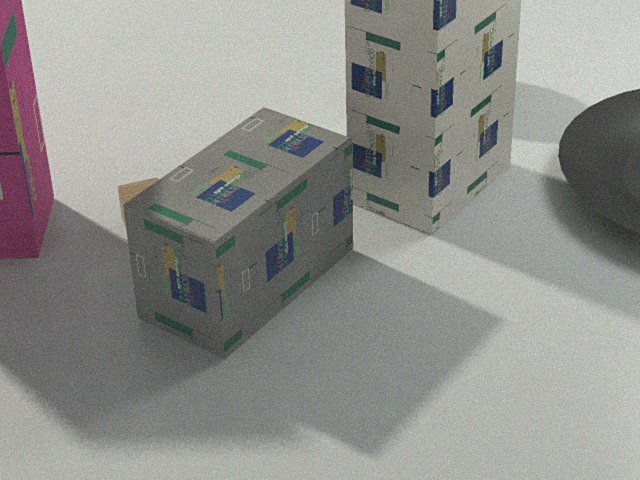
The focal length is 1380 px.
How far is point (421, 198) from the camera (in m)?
0.812
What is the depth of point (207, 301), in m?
0.717
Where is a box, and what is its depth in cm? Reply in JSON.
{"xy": [241, 229], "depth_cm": 70.5}
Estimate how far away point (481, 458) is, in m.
0.671
